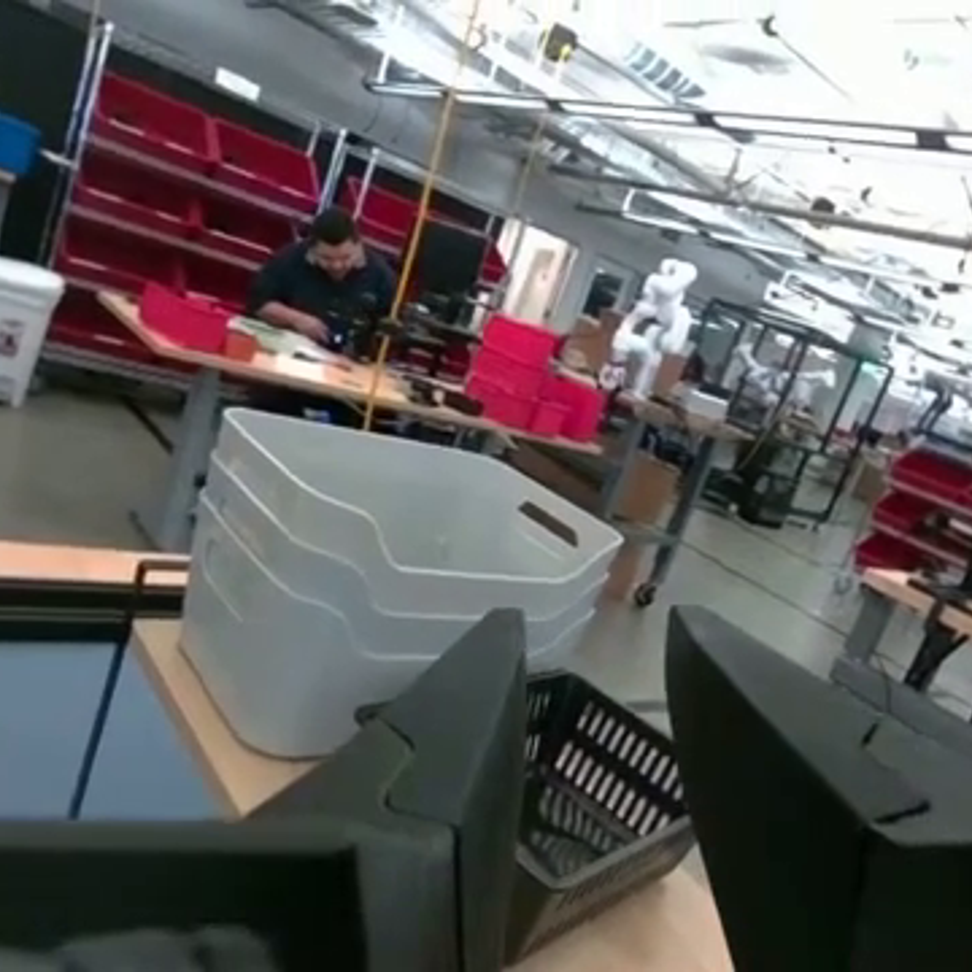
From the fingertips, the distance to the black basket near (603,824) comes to 352 mm.
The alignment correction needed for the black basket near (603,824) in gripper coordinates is 35 mm to the right and 248 mm down.
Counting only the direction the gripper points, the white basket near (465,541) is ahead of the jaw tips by 403 mm.
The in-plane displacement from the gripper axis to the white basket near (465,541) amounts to 38 mm to the left and 166 mm down.
